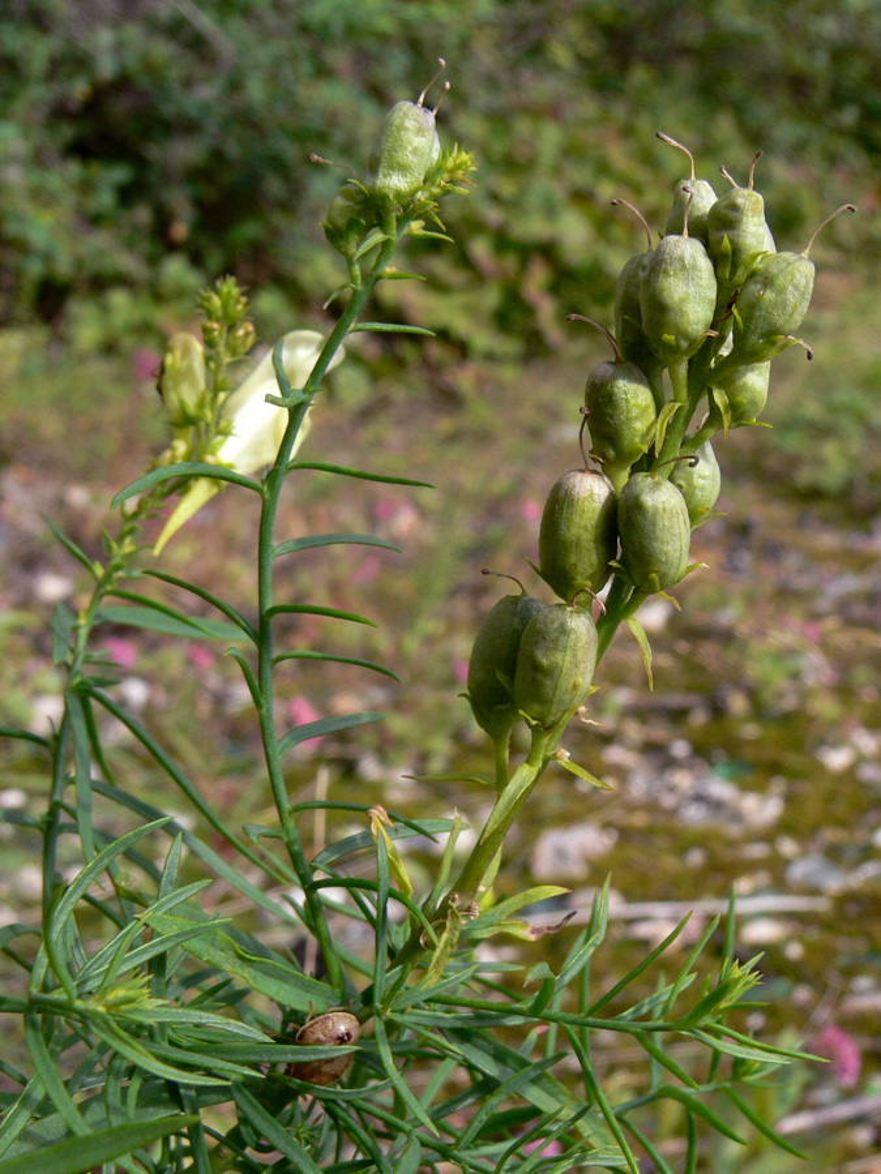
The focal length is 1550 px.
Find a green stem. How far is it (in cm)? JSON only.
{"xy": [268, 620], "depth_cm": 10.5}
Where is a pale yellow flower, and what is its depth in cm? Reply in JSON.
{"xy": [252, 421], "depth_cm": 13.1}
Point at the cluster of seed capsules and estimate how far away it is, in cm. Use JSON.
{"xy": [645, 442], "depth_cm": 10.5}
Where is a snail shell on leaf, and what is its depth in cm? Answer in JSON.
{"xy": [326, 1037], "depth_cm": 10.4}
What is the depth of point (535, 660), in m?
0.102
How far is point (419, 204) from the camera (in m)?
0.102
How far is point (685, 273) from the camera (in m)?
0.101
